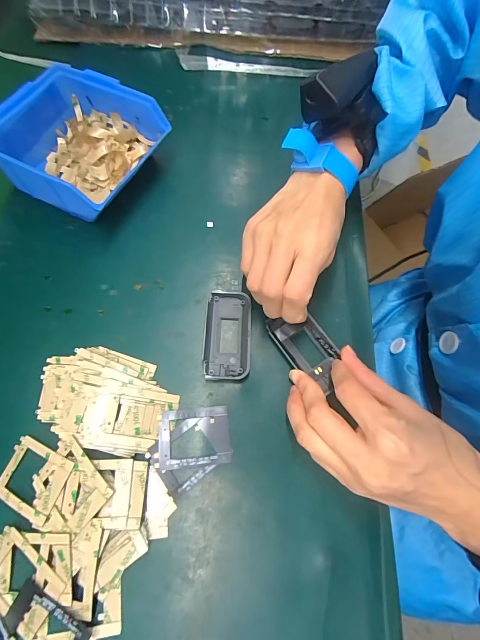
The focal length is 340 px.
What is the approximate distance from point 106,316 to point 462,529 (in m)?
0.290

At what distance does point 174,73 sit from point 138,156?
0.181 m

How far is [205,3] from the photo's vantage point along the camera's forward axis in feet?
1.294

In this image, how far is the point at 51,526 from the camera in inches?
8.92

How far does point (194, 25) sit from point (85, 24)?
0.148 metres

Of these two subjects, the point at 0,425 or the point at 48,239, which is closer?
the point at 0,425

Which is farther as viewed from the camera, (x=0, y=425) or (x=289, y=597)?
(x=0, y=425)

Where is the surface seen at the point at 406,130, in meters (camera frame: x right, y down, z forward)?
(0.126, -0.145, 0.254)

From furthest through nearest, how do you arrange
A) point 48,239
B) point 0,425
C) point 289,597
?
point 48,239 → point 0,425 → point 289,597

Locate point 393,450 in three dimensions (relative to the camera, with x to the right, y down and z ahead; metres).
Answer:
(0.086, 0.072, 0.200)

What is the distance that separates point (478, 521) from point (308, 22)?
53.9 centimetres

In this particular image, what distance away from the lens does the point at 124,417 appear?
258 millimetres

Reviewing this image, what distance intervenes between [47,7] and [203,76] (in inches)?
9.03

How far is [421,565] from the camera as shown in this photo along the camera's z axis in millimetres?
349

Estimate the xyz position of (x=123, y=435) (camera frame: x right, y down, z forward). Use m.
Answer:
(-0.085, 0.082, 0.254)

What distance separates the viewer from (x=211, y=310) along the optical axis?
0.299 meters

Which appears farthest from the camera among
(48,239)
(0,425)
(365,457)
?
(48,239)

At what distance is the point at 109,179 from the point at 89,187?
0.85 inches

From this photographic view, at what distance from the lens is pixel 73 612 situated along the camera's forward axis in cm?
21.8

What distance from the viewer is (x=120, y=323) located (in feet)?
0.956

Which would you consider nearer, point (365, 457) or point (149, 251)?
point (365, 457)

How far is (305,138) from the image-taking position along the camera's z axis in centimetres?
26.8

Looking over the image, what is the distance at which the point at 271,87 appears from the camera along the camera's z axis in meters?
0.432
